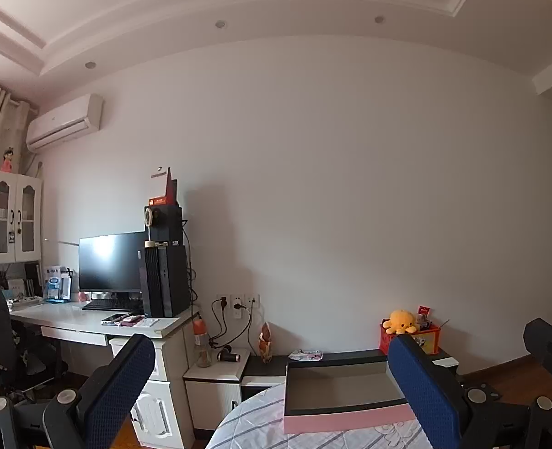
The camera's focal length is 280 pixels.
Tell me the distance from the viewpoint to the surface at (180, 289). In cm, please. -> About 141.9 centimetres
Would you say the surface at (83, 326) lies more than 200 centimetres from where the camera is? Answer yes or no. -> No
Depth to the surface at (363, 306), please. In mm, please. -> About 1559 millimetres
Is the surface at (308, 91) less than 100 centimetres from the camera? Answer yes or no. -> No
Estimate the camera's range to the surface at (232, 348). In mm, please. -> About 1558 millimetres
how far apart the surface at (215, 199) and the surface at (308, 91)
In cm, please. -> About 92.4 centimetres
